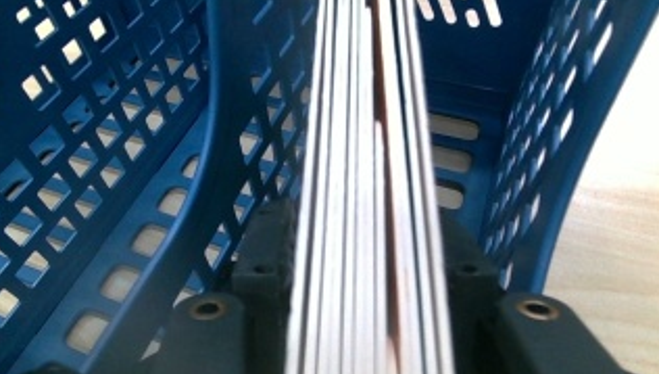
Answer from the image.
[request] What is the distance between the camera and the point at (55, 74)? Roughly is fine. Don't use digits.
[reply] sixteen centimetres
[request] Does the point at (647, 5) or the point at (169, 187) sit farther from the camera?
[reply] the point at (169, 187)
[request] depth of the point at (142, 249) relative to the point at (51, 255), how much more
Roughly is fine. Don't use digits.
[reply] three centimetres
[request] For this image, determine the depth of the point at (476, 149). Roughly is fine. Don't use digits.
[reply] twenty-five centimetres
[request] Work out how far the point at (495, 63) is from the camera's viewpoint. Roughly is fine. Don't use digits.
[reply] twenty-five centimetres
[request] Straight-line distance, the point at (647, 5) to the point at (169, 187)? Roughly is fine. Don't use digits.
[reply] twenty-one centimetres
